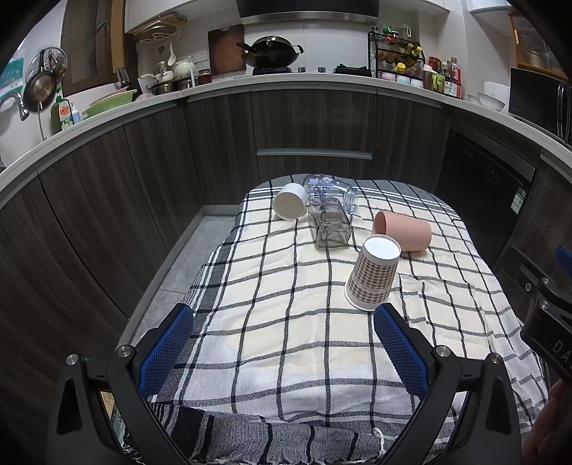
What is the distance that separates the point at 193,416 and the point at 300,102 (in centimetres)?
109.8

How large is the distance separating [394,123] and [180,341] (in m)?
1.138

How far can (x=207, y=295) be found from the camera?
1.064ft

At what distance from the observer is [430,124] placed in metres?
0.793

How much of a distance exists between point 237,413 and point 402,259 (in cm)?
36.3

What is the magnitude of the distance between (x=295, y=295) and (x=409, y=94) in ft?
3.419

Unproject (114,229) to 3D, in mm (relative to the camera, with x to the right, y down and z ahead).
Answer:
(-610, -49, 619)

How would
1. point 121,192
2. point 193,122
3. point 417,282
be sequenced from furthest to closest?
point 193,122
point 121,192
point 417,282

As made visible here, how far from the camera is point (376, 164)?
100.4 centimetres

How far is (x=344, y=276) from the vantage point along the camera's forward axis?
346 mm

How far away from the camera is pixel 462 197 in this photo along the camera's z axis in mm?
730

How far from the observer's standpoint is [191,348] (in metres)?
0.248

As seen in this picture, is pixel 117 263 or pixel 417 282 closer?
pixel 417 282

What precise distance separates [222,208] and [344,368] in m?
1.243

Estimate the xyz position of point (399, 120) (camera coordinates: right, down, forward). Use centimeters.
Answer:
(55.5, -58.6, 83.1)

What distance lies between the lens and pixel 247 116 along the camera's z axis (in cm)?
93.9

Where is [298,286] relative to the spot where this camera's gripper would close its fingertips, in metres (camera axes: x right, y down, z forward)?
(0.023, 0.033, 0.204)

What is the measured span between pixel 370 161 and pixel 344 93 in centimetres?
36.9

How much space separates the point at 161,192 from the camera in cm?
88.4

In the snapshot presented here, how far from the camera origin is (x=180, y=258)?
109.7 cm

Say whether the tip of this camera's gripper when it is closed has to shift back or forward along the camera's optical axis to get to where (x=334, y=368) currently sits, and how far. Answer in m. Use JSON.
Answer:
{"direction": "forward", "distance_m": 0.100}

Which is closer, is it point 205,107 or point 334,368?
point 334,368

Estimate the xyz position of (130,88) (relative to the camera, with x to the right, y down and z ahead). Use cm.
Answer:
(-97.0, -97.7, 87.5)

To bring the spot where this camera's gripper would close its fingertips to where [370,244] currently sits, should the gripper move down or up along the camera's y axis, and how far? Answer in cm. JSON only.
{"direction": "up", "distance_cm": 3.2}

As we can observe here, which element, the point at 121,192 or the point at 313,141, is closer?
the point at 121,192

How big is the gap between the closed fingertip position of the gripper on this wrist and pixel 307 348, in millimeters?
161

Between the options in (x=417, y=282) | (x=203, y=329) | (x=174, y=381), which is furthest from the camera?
(x=417, y=282)
